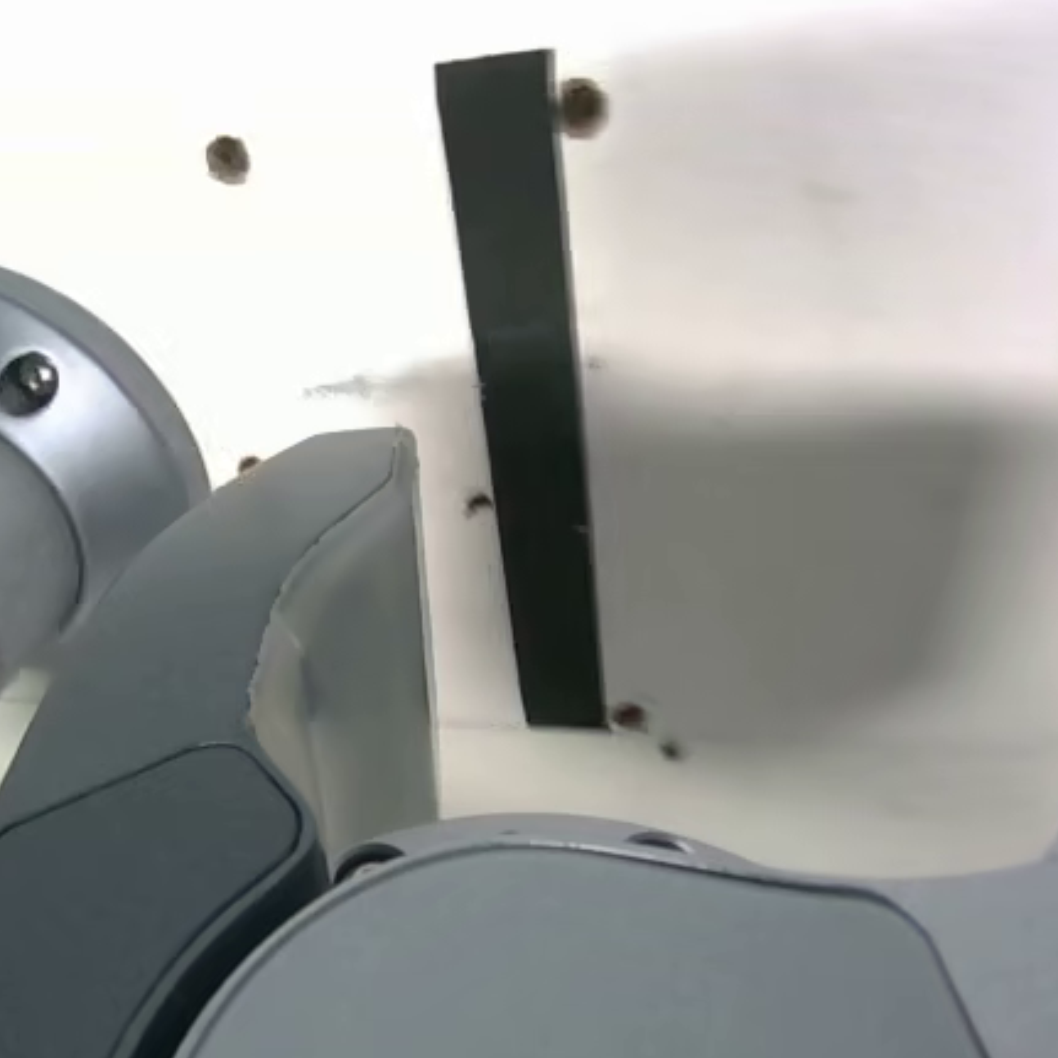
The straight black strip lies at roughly 161mm from the camera.
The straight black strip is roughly 19mm across.
